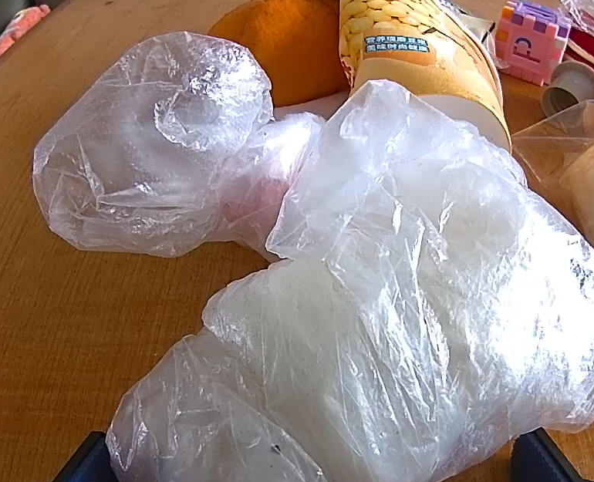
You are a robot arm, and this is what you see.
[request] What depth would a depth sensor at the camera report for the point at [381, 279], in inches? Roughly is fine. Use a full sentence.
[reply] The point at [381, 279] lies at roughly 3 in from the camera.
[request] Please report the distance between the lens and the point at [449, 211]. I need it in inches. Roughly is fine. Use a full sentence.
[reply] The photo places the point at [449, 211] at a depth of 3 in.
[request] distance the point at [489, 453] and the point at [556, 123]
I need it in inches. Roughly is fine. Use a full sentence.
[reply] The point at [556, 123] lies at a distance from the point at [489, 453] of about 5 in.
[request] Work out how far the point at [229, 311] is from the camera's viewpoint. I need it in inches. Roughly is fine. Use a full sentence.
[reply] Relative to the camera, the point at [229, 311] sits at a depth of 3 in.
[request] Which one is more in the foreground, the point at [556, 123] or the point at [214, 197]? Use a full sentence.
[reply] Between the point at [556, 123] and the point at [214, 197], the lens is nearest to the point at [214, 197].
